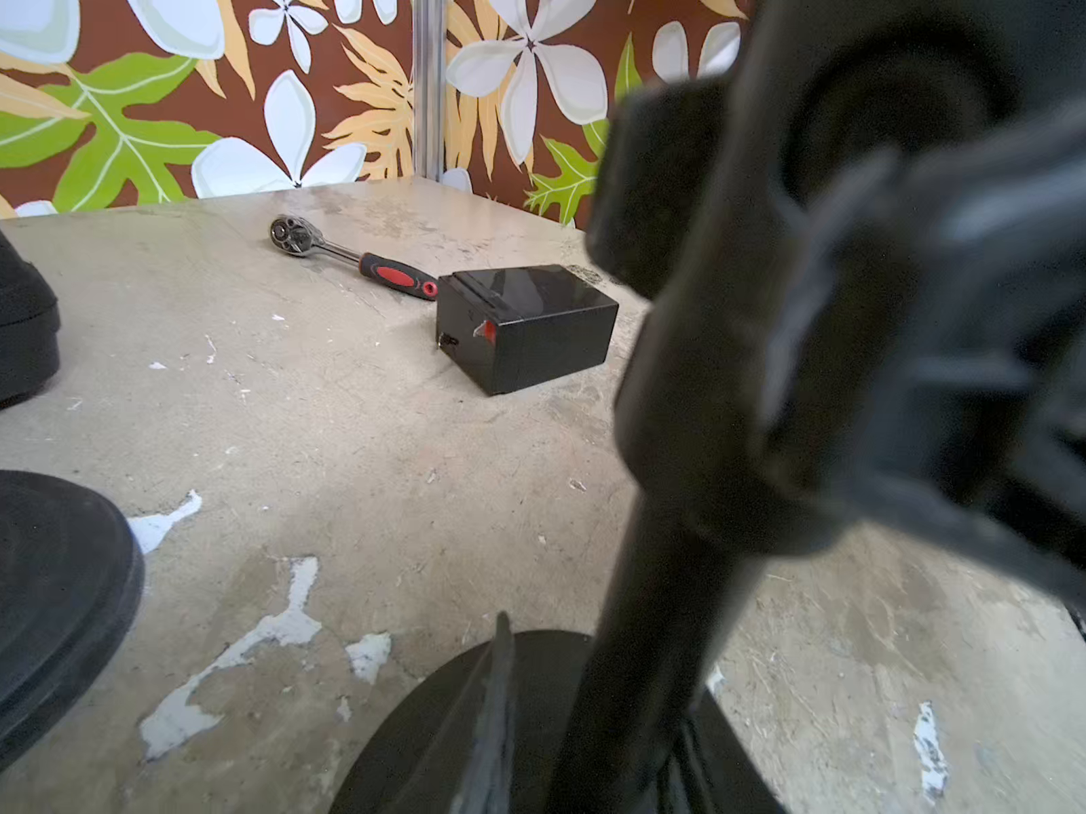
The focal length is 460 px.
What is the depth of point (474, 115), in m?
0.70
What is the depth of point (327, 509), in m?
0.19
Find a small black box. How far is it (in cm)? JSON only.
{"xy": [522, 326], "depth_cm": 26.0}
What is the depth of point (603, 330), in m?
0.31
